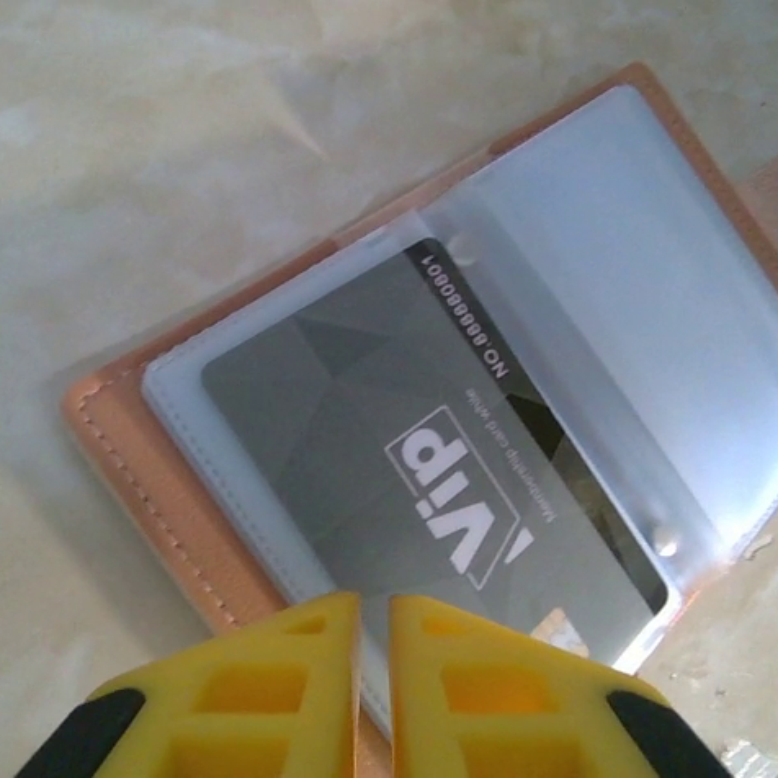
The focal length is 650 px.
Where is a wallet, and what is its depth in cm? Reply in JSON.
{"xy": [509, 401], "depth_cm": 12.2}
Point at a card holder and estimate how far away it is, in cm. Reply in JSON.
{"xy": [466, 205], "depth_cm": 13.0}
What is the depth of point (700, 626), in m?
0.137
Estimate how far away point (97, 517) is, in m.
0.103
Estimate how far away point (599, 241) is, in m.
0.140
